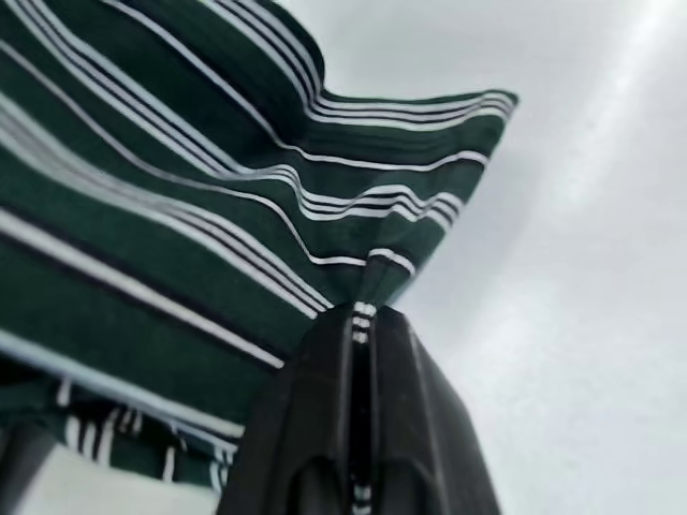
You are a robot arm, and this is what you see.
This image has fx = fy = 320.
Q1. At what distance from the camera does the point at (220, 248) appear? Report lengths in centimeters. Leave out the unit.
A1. 10.5

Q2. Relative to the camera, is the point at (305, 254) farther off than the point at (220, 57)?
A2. nope

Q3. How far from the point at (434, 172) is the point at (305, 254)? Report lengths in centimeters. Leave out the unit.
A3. 5.9

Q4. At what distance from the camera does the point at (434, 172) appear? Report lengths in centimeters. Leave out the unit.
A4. 12.3

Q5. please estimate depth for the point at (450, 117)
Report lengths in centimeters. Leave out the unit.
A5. 13.5

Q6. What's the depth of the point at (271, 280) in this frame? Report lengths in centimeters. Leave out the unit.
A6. 9.7

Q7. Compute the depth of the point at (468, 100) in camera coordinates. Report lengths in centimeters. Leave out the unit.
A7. 14.3

